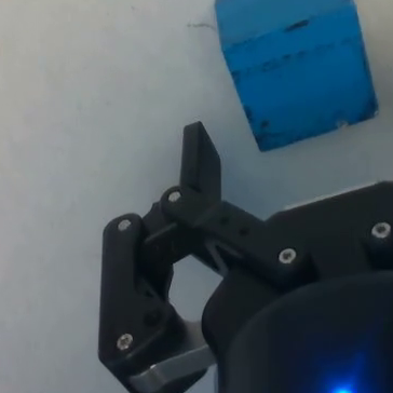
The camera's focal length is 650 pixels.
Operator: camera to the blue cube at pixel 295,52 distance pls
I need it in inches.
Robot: 9.2 in
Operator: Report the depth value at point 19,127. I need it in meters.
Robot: 0.309 m
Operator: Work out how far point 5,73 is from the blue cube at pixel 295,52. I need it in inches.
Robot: 5.2 in
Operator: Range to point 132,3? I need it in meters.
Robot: 0.274 m
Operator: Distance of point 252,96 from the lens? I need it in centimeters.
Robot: 24.4 cm
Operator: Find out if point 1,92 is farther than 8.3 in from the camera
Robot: yep
